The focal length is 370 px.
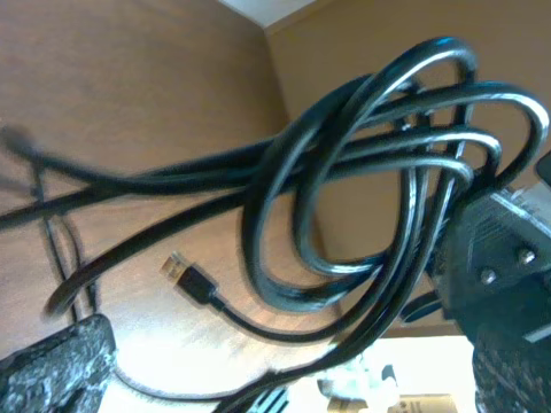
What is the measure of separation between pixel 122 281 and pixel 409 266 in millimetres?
389

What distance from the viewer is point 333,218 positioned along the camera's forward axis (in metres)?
0.957

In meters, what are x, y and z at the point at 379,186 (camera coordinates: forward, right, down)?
(0.894, 0.254, -0.049)

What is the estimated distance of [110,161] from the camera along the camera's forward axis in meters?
0.482

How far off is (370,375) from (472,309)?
237.7 centimetres

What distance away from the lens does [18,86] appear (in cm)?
40.8

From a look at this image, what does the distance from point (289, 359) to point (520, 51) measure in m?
0.774

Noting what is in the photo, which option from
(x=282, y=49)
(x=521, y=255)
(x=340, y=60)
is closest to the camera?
(x=521, y=255)

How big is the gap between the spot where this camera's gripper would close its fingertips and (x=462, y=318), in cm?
14.2

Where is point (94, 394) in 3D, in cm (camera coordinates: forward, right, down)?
(8.8, -4.2, 4.3)

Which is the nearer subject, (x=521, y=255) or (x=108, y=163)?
(x=521, y=255)

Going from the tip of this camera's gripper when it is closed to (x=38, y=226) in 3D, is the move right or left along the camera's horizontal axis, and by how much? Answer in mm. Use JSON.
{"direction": "left", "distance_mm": 244}

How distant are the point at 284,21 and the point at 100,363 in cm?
100.6

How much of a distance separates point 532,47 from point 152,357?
87.5cm

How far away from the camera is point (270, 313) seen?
27.22 inches

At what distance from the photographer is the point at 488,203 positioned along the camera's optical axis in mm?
163

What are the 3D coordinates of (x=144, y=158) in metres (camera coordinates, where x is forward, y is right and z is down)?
(0.528, -0.180, -0.066)

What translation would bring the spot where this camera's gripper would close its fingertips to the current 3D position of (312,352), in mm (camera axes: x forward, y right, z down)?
(696, 75, 279)

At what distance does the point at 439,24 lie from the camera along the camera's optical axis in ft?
2.597

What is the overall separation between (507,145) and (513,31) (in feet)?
0.756

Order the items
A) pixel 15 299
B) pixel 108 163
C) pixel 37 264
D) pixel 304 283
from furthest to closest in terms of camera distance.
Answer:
pixel 304 283, pixel 108 163, pixel 37 264, pixel 15 299

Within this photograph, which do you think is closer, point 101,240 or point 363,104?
point 363,104

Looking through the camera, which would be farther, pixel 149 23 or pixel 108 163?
pixel 149 23

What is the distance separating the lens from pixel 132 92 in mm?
539

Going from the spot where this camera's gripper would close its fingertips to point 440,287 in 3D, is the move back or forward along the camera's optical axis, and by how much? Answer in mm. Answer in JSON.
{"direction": "forward", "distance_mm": 102}

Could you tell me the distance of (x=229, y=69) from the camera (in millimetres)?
772

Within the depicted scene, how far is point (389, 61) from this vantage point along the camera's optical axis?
0.850 metres
